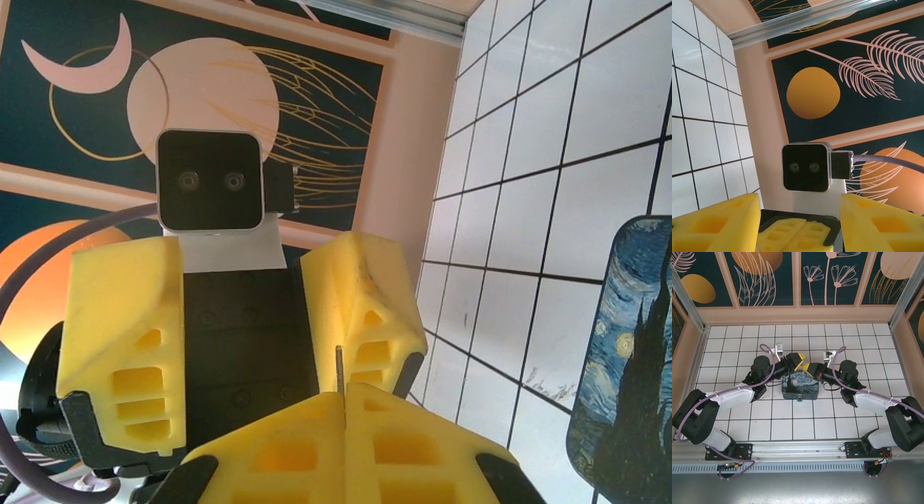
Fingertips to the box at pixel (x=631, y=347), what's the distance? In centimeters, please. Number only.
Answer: 16.0
